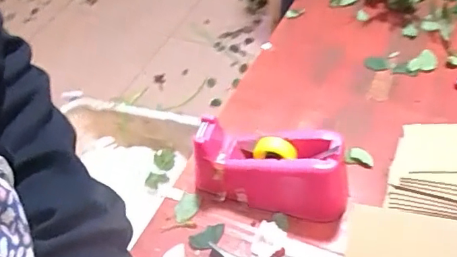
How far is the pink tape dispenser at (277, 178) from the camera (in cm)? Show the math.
Opposite edges: (194, 162), (347, 179)
Real span ≈ 20.1 cm
Apparent span = √((347 - 194)² + (179 - 162)²) = 154 px
Focal length ≈ 490 px
Distance from the camera = focal length × real span / apparent span = 490 × 20.1 / 154 = 64.0 cm
